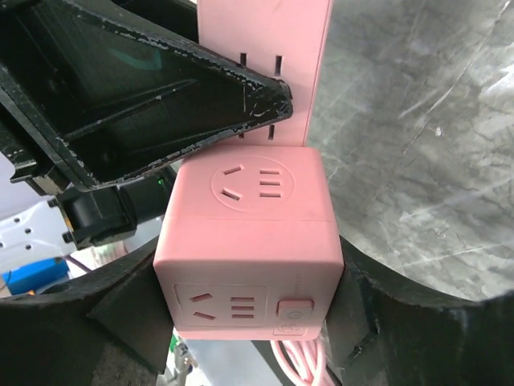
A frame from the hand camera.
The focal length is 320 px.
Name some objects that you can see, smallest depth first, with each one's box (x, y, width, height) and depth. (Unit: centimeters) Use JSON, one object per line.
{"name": "pink power strip", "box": [154, 0, 190, 340], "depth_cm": 9.7}
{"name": "pink cable", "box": [271, 339, 63, 47], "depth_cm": 29.1}

